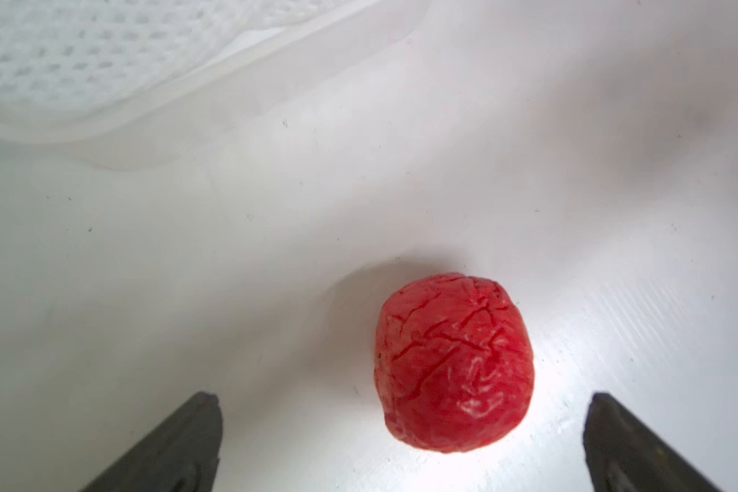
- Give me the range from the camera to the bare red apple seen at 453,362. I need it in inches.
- It's 5.6 inches away.
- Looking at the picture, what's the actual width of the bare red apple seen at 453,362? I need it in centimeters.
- About 6.7 centimeters across.
